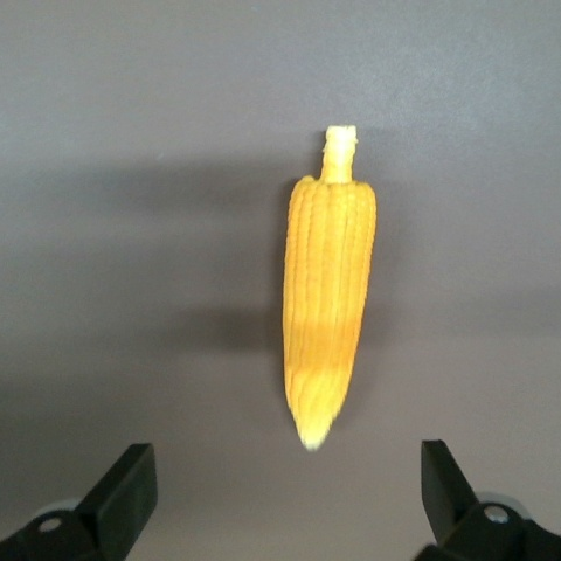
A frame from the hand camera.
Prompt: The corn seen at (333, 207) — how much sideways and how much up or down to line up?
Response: right: 2.0 cm and up: 9.0 cm

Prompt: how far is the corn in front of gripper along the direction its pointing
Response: 9.5 cm

